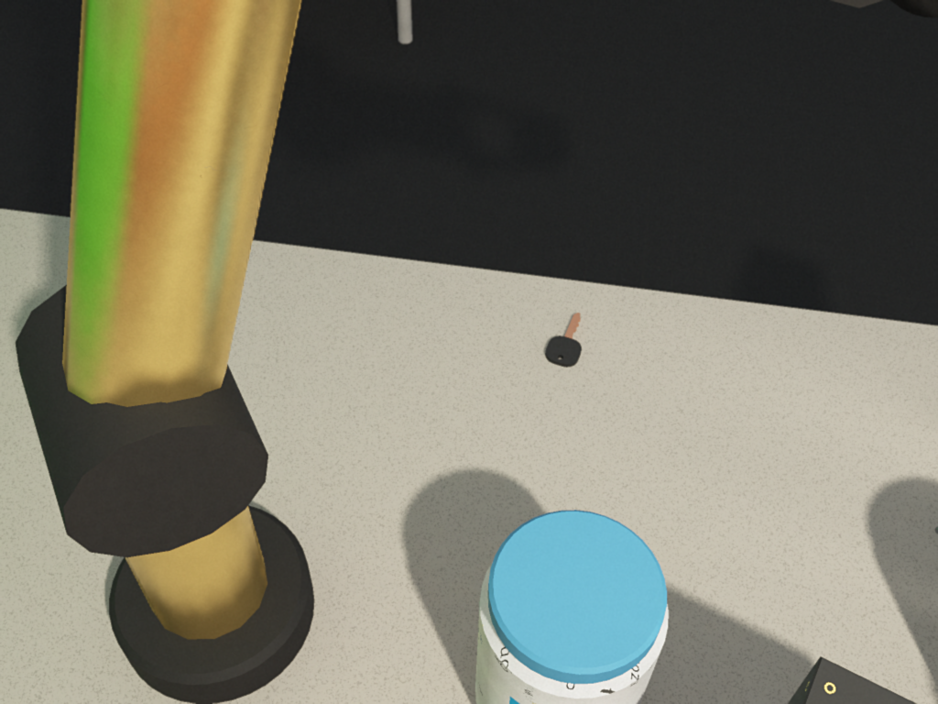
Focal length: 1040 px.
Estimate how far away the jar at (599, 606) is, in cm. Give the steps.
Real size ≈ 8.4 cm
Edges: (479, 606), (667, 606)
Apparent size = 667 − 479 = 188 px
Depth = focal length × real size ÷ apparent size = 1040 × 8.4 ÷ 188 = 46.5 cm
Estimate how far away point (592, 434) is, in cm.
66.9
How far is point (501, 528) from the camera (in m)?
0.625
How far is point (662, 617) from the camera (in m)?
0.453
